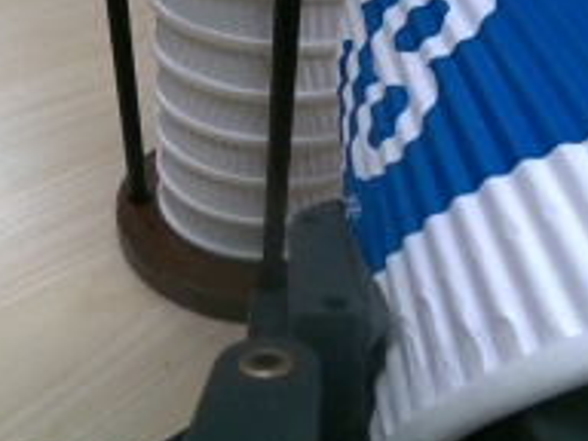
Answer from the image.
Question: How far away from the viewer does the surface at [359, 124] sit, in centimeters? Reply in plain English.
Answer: From where the picture was taken, the surface at [359, 124] is about 10.7 centimeters away.

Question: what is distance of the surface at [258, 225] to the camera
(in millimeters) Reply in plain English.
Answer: In this image, the depth of the surface at [258, 225] is roughly 213 millimeters.

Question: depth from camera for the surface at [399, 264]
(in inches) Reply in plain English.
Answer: In camera coordinates, the surface at [399, 264] has a depth of 3.3 inches.

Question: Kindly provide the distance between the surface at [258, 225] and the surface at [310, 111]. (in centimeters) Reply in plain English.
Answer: The straight-line distance between the surface at [258, 225] and the surface at [310, 111] is 4.2 centimeters.

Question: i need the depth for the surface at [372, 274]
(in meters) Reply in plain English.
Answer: The camera is separated from the surface at [372, 274] by 0.089 meters.

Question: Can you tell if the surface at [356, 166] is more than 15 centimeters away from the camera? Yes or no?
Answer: No

